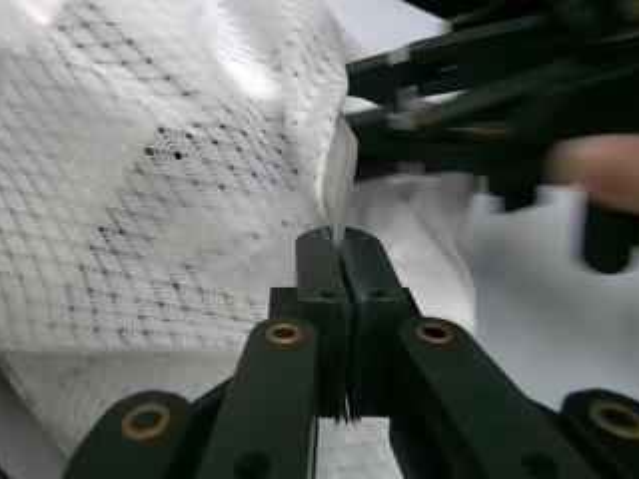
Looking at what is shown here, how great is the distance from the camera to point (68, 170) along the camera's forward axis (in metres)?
0.100

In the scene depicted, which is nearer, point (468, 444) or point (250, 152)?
point (468, 444)

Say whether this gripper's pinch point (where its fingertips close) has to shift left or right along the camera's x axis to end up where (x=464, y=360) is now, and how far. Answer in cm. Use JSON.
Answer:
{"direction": "right", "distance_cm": 1.9}

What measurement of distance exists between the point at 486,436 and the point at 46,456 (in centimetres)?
14.1

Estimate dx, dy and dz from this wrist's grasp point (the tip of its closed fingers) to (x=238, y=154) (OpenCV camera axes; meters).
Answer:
(-0.023, -0.030, 0.001)

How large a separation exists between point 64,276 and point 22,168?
0.028m

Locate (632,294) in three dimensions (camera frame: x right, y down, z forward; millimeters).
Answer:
(157, 28, 228)

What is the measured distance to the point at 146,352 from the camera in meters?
0.112

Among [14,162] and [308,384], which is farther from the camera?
[14,162]

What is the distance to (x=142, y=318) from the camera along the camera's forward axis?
4.13 inches

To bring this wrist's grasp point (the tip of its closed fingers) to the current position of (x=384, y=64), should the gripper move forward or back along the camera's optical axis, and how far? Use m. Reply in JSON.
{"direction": "forward", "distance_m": 0.049}

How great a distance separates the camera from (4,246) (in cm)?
9.9

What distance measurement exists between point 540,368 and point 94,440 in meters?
0.194

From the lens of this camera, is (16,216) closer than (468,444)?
No

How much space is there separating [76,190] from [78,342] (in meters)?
0.037

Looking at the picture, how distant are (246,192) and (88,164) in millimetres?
40

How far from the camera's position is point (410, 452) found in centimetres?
6.8

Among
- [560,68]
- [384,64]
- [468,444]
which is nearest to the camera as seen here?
[468,444]

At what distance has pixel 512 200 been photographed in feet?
0.504

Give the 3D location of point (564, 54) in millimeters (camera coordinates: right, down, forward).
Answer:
(75, -57, 137)

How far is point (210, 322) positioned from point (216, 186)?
38 millimetres

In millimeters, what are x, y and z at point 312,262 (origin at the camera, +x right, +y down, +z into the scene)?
(-2, 5, 89)

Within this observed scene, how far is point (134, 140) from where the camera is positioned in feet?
0.377

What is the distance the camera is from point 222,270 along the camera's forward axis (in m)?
0.111

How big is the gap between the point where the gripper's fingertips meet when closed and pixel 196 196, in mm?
42

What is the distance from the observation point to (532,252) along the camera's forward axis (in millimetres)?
234

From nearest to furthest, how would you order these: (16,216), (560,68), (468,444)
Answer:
(468,444)
(16,216)
(560,68)
